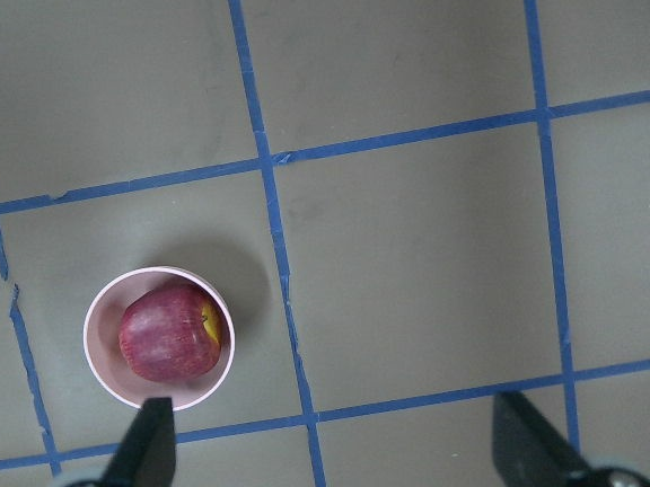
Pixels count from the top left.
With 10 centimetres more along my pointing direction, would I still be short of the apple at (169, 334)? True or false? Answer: True
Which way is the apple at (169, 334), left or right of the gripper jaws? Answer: Left
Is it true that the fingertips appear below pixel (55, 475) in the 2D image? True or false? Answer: False
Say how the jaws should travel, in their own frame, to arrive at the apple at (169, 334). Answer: Left 10.6 centimetres, down 5.5 centimetres and forward 23.3 centimetres
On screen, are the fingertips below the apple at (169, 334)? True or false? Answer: True
